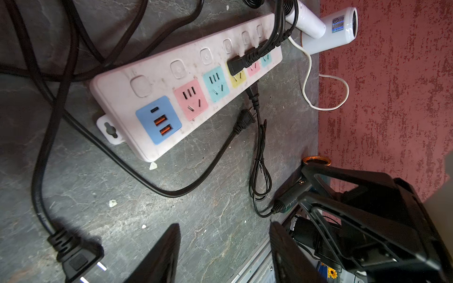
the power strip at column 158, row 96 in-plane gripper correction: 6.3 centimeters left, 5.5 centimeters up
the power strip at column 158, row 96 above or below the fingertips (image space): above
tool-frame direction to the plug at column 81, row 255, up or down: down
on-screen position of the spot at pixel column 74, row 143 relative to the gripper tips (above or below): above
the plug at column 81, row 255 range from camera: 12.9 centimeters
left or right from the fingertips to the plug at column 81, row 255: left
